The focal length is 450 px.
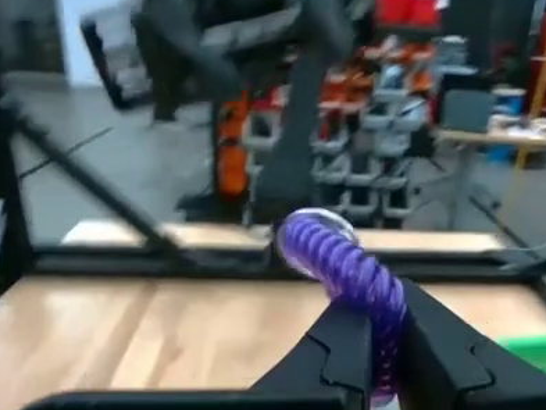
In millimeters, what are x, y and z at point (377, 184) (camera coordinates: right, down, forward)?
(530, -105, 2231)

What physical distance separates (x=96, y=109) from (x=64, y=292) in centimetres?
477.9

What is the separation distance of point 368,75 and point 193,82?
1.975m

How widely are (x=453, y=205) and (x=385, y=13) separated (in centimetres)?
119.4

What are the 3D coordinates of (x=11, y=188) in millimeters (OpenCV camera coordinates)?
(-318, -20, 600)

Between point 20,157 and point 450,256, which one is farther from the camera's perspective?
point 450,256

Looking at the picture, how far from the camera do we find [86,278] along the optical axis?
25.20 inches

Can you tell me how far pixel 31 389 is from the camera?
0.451 metres

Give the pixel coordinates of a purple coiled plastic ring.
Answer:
(343,273)

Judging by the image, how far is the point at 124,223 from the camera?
61.1 cm

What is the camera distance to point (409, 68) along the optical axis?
2.053 meters

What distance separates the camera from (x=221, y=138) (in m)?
2.635

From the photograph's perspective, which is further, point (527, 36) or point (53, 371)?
point (527, 36)

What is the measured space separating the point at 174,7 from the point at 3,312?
0.475 metres

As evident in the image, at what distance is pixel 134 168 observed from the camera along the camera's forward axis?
3487 millimetres

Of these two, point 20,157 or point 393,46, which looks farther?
point 393,46

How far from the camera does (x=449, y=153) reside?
13.345 ft

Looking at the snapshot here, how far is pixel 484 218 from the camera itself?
2995 millimetres
